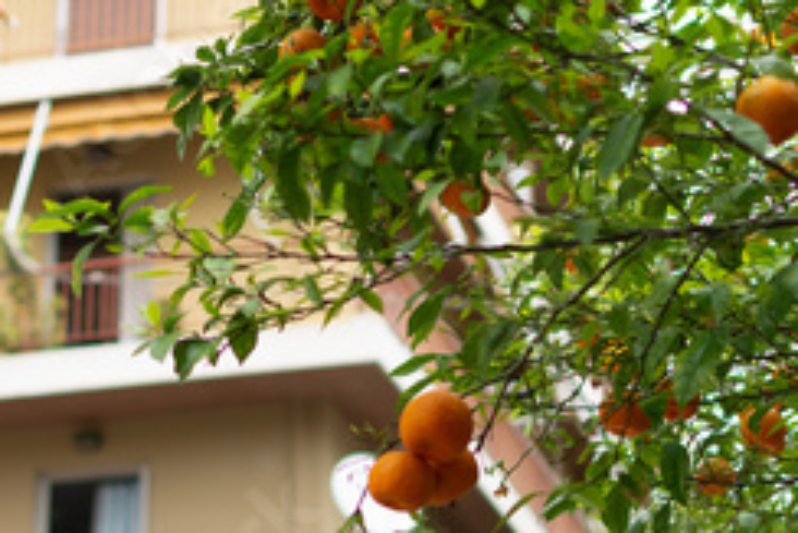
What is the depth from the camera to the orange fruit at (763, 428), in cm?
498.0
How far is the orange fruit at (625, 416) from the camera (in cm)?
421.5
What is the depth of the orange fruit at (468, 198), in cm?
368.2
